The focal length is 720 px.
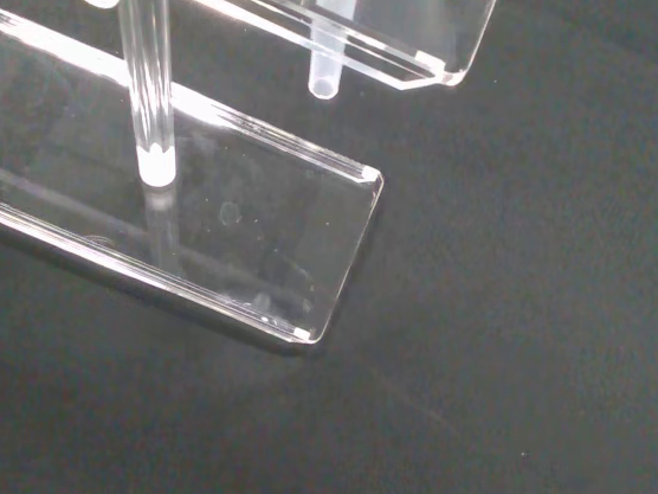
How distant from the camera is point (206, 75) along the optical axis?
36.8 centimetres

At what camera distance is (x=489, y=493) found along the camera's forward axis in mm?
310

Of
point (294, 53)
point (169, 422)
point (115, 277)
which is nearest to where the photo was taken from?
point (169, 422)

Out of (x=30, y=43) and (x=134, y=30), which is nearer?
(x=134, y=30)

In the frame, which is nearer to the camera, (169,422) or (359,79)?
(169,422)

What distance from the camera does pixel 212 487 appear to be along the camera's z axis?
291 millimetres

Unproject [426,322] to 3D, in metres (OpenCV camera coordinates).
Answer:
(0.046, 0.035, 0.336)

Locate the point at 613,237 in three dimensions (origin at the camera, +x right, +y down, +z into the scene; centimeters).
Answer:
(14.7, -0.5, 37.4)

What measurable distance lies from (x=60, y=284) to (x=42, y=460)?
7.3 centimetres

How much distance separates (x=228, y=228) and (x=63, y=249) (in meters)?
0.072

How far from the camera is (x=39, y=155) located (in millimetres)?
334

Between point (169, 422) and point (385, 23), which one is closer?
point (385, 23)

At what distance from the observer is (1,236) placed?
31.6cm

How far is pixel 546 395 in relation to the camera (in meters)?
0.332

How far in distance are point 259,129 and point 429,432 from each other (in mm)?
166

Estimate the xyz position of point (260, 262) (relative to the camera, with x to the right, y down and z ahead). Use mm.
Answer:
(-31, 7, 332)

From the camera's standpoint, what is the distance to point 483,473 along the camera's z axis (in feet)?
1.025

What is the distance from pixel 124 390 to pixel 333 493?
0.096 metres

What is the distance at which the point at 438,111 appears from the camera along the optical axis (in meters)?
0.386

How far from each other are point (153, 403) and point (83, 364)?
0.033 m

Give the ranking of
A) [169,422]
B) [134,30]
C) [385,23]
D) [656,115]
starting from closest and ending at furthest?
[385,23], [134,30], [169,422], [656,115]

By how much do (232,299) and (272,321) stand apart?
0.021 meters

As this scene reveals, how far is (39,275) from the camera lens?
0.313 m
